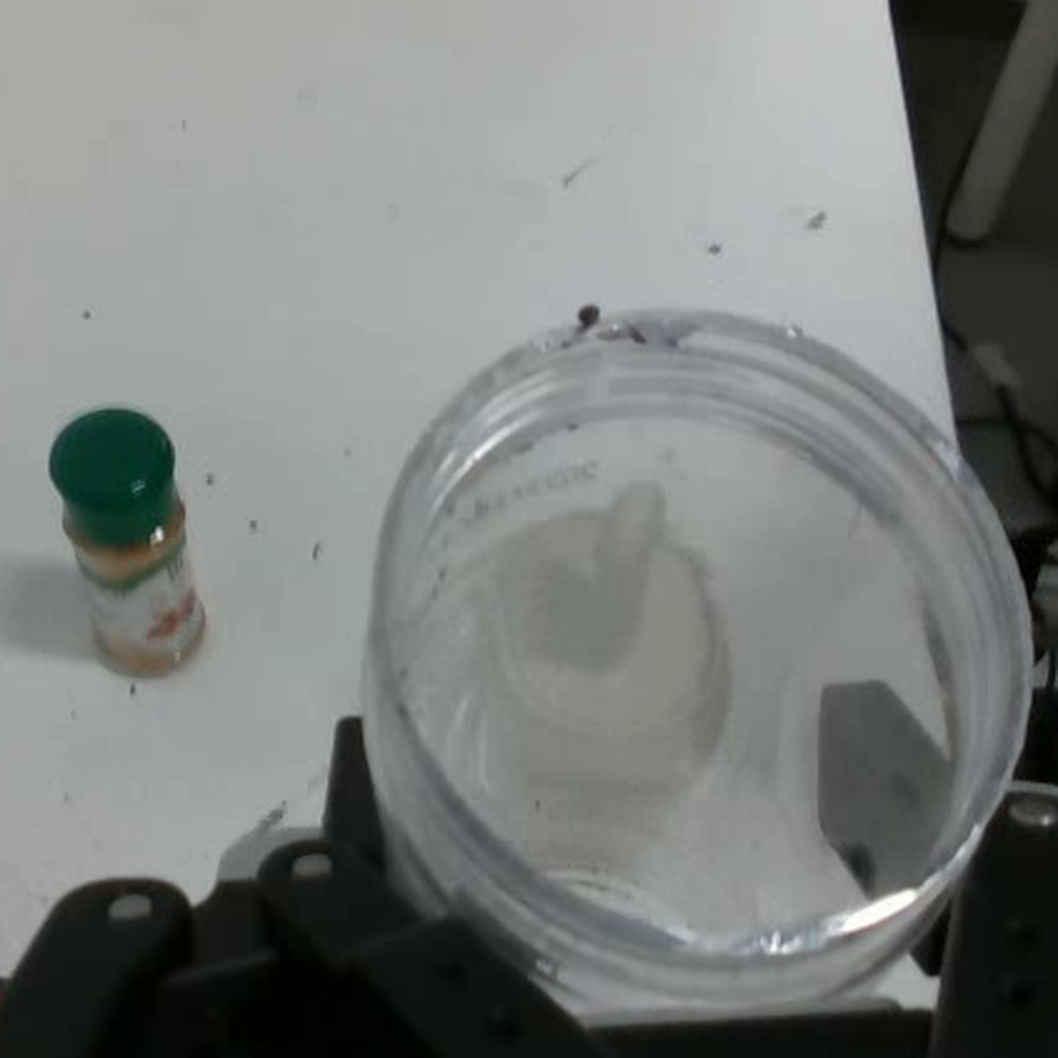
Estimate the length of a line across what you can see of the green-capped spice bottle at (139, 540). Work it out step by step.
Physical size ~ 3.3 cm
Edges: (75, 552), (183, 532)
Apparent size = sqrt((183 - 75)**2 + (552 - 532)**2) = 110 px
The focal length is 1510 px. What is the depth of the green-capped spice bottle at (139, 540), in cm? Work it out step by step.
Depth = focal length * physical size / apparent size = 1510 * 3.3 / 110 = 45.3 cm
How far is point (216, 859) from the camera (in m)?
0.475
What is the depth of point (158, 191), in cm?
64.0
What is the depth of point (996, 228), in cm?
138.8
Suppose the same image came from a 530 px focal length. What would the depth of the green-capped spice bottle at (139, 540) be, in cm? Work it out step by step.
Depth = focal length * physical size / apparent size = 530 * 3.3 / 110 = 15.9 cm
